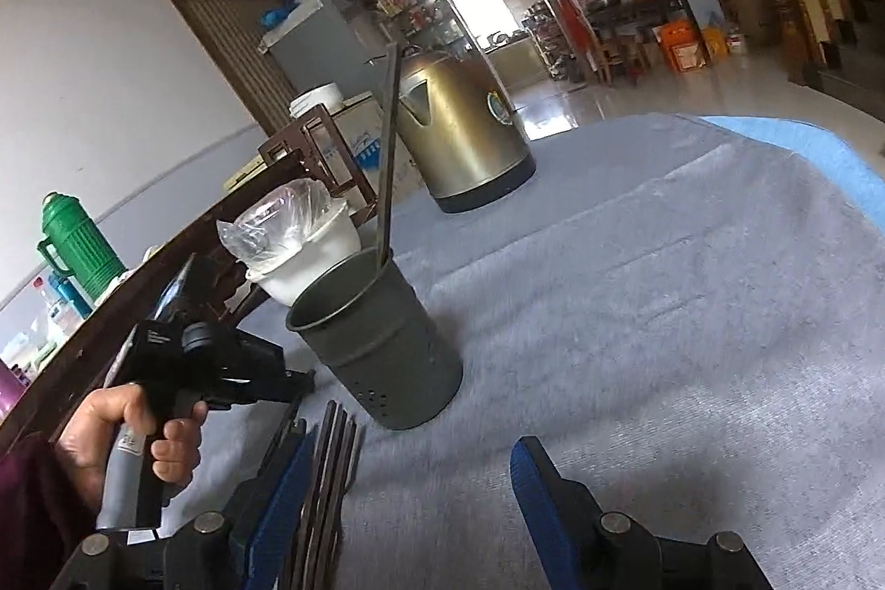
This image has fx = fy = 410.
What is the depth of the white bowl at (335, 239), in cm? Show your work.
Physical size ≈ 15.2 cm
Edge pixels: (265, 290), (353, 226)
Size in pixels = √((353 - 265)² + (290 - 226)²) = 109 px
Distance = focal length × physical size / size in pixels = 410 × 15.2 / 109 = 57.2 cm
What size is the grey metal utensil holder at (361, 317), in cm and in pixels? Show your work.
Physical size ≈ 12.2 cm
Edge pixels: (323, 274), (445, 405)
Size in pixels = √((445 - 323)² + (405 - 274)²) = 179 px
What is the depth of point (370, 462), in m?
0.267
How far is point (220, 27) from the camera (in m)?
2.092
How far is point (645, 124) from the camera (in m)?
0.455
